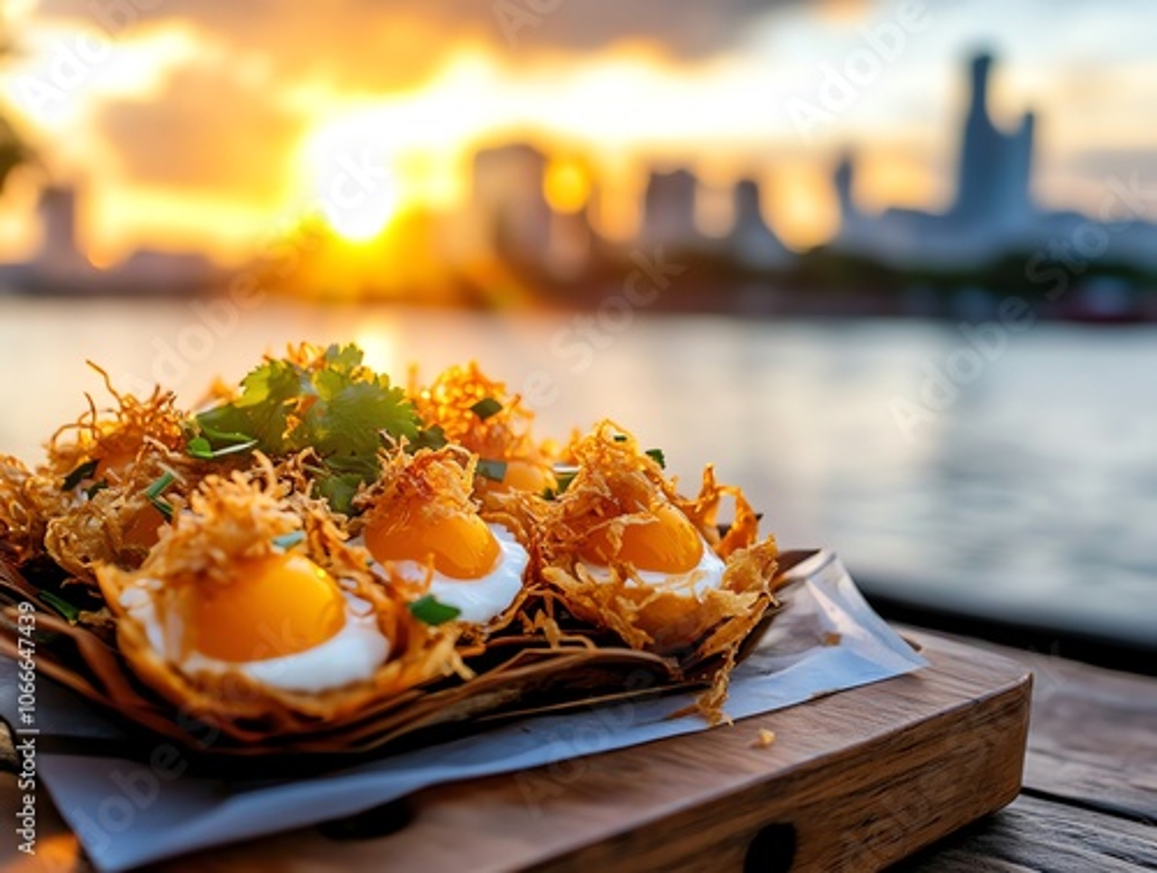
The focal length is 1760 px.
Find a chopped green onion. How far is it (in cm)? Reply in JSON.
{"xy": [214, 455], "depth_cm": 39.5}
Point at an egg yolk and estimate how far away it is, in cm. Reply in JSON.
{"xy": [267, 610], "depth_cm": 32.2}
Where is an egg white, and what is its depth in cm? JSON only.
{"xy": [278, 670], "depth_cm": 31.9}
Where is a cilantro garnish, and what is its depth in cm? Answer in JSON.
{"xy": [313, 420], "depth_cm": 41.3}
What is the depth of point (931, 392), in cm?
53.8
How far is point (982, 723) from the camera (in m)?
0.379
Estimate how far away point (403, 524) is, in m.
0.371
